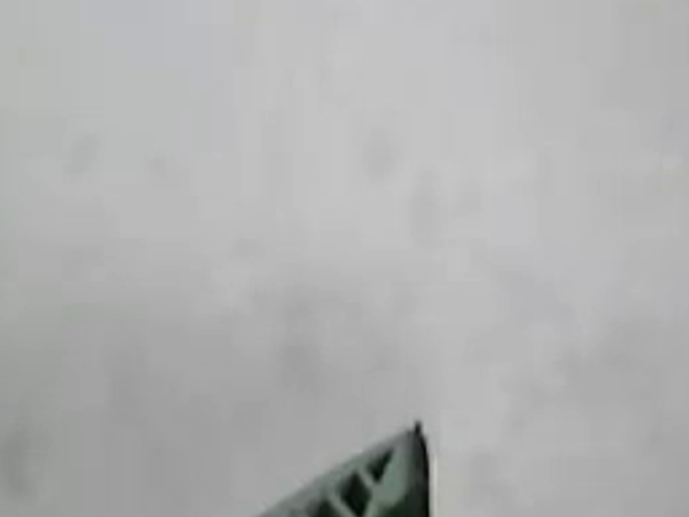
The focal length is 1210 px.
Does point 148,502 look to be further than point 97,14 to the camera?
No

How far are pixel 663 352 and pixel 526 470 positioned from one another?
0.111ft

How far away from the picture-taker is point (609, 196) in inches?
9.08

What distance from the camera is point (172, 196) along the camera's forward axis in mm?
237

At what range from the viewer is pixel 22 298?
231mm

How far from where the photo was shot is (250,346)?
22.4 cm

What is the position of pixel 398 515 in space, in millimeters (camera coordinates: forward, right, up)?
(113, 5, -24)

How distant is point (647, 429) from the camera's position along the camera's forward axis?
0.212 m

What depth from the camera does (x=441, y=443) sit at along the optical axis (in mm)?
214

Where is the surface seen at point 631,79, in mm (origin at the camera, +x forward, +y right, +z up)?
(241, 58, 37)

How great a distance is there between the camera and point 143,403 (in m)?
0.222

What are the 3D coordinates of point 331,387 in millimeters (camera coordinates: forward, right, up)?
(220, -2, -23)

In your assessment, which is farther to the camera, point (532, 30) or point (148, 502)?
point (532, 30)

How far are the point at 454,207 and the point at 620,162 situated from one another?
34 mm

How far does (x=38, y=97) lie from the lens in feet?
0.815

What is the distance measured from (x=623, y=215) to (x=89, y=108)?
0.107 m

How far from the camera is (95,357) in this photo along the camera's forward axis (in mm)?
226

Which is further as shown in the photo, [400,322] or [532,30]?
[532,30]

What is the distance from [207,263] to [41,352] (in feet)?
0.108

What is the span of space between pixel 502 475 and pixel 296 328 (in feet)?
0.152

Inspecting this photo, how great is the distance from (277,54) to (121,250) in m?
0.051
